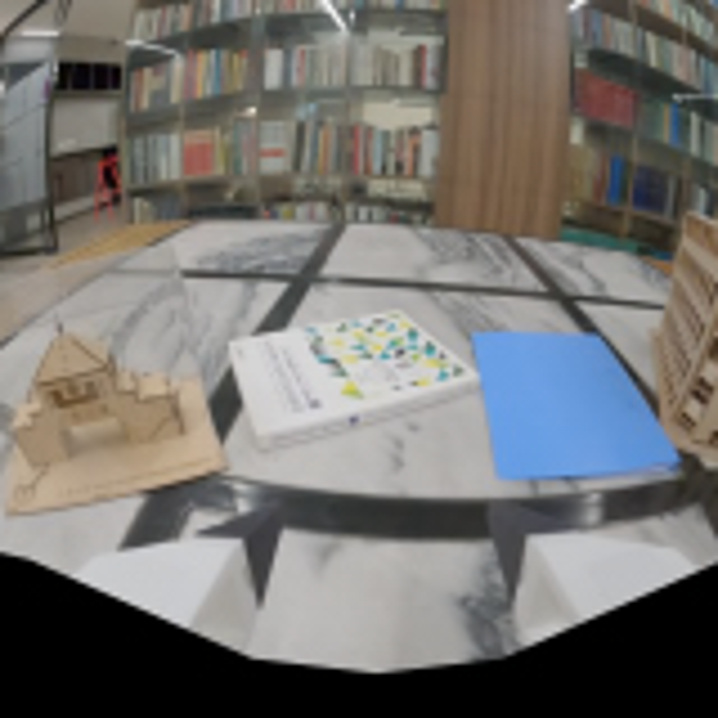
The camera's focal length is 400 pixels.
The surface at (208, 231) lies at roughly 4.1 ft from the camera.
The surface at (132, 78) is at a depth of 5.5 ft.
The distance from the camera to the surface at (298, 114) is 5.9 ft.
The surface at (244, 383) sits 1.5 ft from the camera.
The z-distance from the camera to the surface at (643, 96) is 4.6 ft.
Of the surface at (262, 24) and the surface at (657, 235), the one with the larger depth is the surface at (657, 235).
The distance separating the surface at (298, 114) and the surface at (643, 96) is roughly 6.7 ft.
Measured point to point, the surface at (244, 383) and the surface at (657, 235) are 8.7 ft apart.
